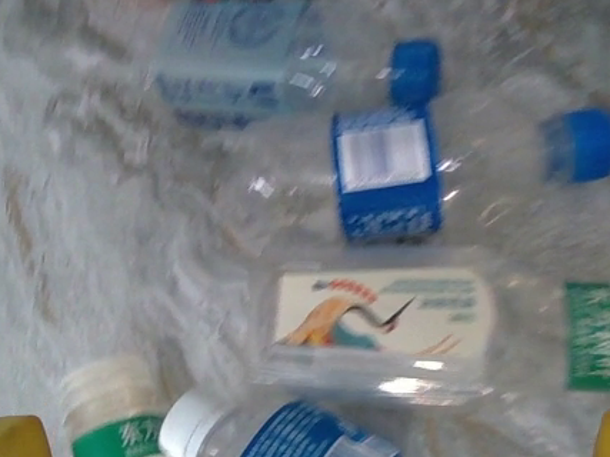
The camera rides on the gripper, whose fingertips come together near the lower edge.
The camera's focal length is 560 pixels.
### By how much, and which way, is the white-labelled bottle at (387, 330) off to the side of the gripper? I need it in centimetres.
Right 2.4 centimetres

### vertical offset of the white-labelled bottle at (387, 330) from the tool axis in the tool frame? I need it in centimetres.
Down 4.3 centimetres

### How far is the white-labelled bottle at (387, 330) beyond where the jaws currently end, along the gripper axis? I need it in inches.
3.6 inches

